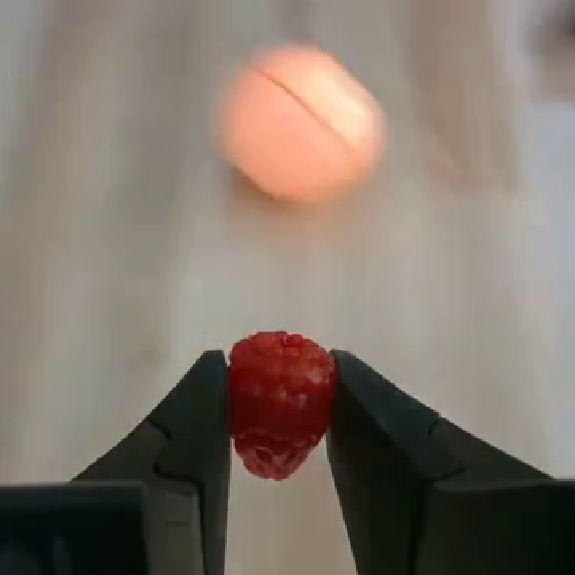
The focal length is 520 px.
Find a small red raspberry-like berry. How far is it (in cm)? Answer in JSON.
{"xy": [281, 372], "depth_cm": 9.2}
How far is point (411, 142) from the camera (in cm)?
21.7
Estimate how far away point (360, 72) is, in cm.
23.1
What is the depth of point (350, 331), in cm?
18.5
